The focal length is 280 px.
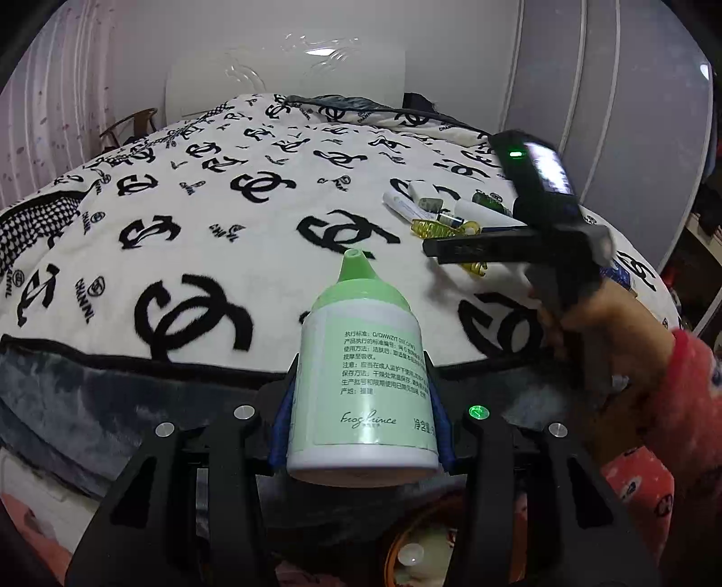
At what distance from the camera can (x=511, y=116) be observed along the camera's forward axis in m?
1.94

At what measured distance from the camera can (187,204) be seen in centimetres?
33.6

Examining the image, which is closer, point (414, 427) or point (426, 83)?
point (414, 427)

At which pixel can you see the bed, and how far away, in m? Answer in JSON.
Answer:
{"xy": [181, 217], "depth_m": 0.308}

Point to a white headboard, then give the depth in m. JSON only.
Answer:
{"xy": [289, 68], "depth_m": 1.410}

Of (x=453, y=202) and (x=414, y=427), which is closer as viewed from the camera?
(x=414, y=427)

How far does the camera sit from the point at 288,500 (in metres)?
0.12

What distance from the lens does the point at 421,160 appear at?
0.54m

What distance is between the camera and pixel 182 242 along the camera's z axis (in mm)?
262

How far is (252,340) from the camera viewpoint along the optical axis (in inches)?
7.08

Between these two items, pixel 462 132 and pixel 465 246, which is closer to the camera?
pixel 465 246

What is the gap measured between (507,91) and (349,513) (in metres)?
2.99

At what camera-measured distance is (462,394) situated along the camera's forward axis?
3.47 inches

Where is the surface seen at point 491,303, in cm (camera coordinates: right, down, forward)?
(11.7, 0.9, 23.5)

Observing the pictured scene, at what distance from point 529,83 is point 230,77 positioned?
7.976 ft

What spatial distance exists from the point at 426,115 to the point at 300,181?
25.79 inches

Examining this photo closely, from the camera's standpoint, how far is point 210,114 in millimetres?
799

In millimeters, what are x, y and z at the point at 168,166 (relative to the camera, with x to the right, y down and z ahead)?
(-426, -278, 451)

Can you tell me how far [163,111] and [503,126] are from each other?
2.98m

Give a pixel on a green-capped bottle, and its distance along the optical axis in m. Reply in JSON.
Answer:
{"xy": [361, 361], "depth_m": 0.084}
